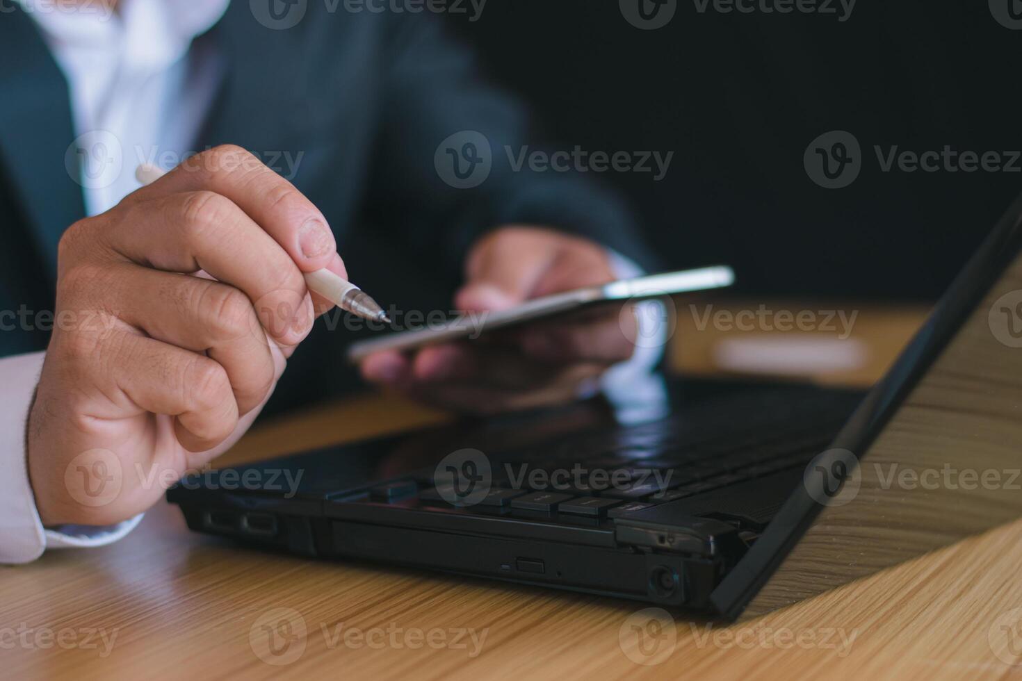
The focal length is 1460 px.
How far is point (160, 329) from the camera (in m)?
0.506
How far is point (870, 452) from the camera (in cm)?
41.2
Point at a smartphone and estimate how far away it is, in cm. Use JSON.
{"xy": [550, 308], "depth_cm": 64.2}
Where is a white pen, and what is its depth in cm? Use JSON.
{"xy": [313, 280], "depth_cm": 50.5}
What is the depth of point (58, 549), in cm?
56.5
